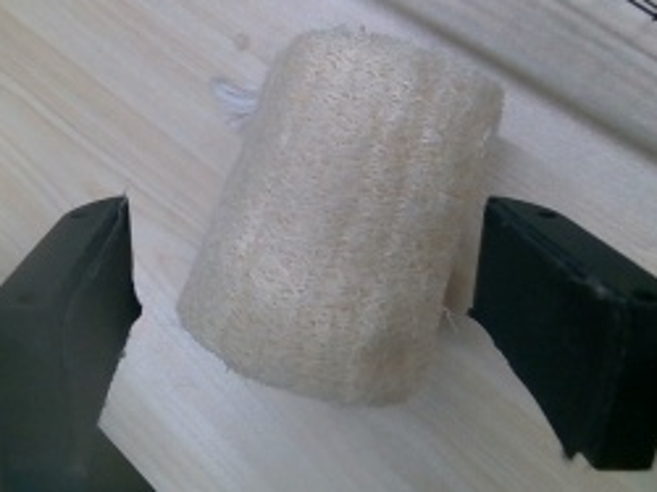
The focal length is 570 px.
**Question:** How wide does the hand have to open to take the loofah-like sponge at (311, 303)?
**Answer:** 5.4 centimeters.

